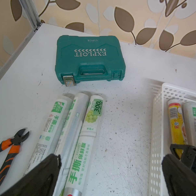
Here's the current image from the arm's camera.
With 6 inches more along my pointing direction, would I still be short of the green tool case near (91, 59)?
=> yes
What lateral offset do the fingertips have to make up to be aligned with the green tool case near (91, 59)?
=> left 7.3 centimetres
